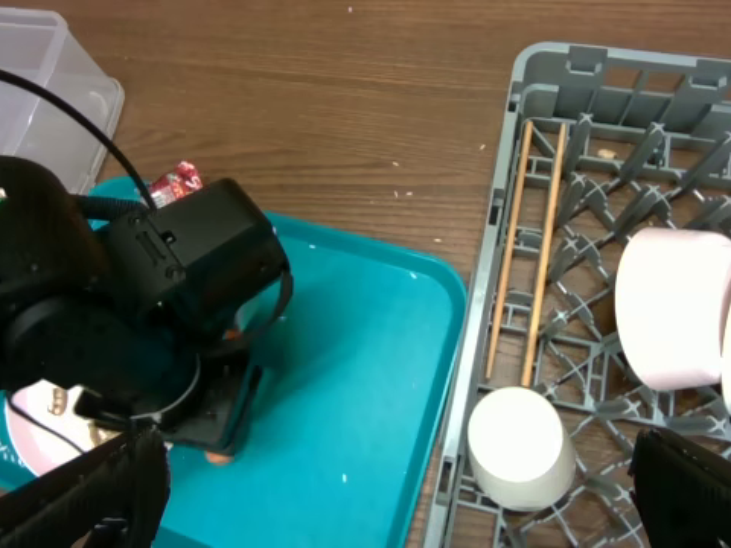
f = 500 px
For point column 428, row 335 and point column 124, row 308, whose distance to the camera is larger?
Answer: point column 428, row 335
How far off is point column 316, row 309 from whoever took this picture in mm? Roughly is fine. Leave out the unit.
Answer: 458
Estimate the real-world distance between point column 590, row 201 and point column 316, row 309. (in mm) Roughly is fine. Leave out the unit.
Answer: 265
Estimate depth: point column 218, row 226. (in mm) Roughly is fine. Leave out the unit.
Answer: 251
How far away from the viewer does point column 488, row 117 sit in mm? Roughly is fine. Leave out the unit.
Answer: 490
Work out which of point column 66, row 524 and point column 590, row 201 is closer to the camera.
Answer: point column 66, row 524
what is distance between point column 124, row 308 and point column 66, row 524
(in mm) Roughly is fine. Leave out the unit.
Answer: 169
